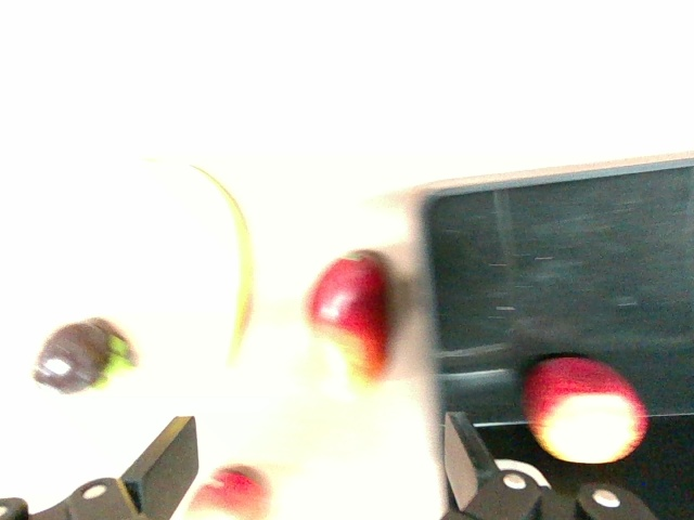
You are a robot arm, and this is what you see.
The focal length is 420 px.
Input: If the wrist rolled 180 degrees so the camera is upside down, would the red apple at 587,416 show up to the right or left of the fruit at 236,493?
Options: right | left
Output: left
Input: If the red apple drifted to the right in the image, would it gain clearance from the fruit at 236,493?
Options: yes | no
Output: yes
